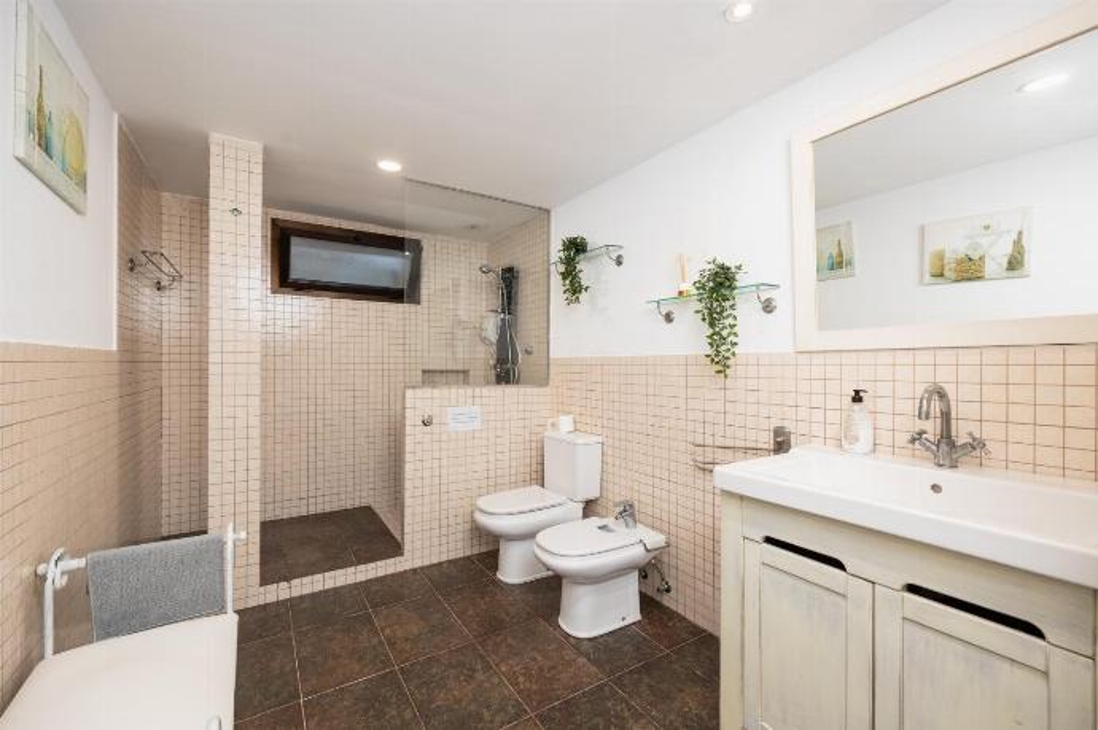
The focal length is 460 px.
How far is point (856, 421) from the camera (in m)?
1.536
